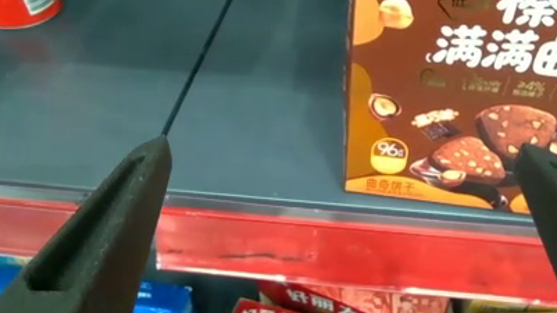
Guess how far the point at (220, 45) is from the lens. Answer: 14.9 inches
Report the point-to-point distance between the brown box at (525, 57) and the point at (3, 249). Answer: 12.6 inches
closest to cam between the brown box at (525, 57) and the point at (20, 309)? Answer: the point at (20, 309)
Distance, the point at (220, 45) to the point at (457, 189)? Answer: 9.0 inches
Let me know the depth of the point at (95, 17). Answer: 16.6 inches
